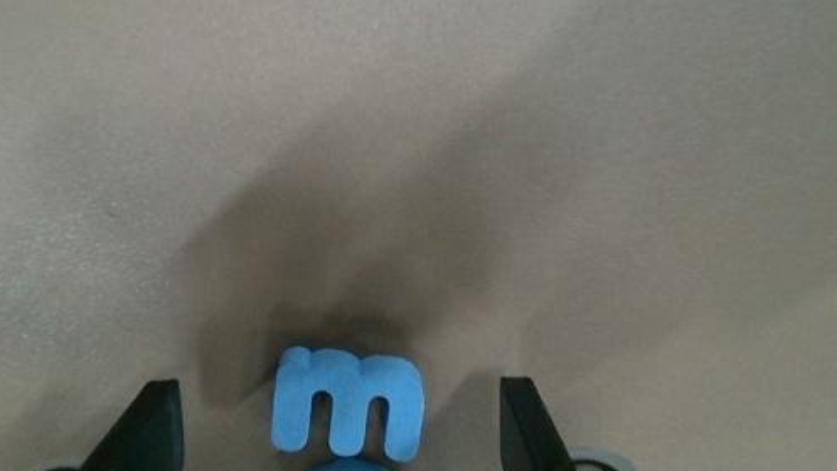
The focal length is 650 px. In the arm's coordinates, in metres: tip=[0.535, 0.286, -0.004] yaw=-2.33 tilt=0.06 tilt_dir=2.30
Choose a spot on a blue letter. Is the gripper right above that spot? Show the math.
Blue letter: at (354, 382)
Where the gripper would land: (339, 399)
Offset right in the picture ≈ 0.004 m
Offset up in the picture ≈ 0.009 m
Picture right, in the arm's axes = (cos(yaw), sin(yaw)) = (cos(-2.33), sin(-2.33)) = (-0.688, -0.725)
Picture up, in the arm's axes = (-sin(yaw), cos(yaw)) = (0.725, -0.688)
Move = offset right × picture right + offset up × picture up = 0.004 × (-0.688, -0.725) + 0.009 × (0.725, -0.688) = (0.004, -0.009) m
Goal = tip + move = (0.535, 0.286) + (0.004, -0.009) = (0.539, 0.277) m
Length of the move = √(0.004² + (-0.009)²) = 0.010 m
Lined up (within 0.02 m)? 0.010 < 0.02, so yes
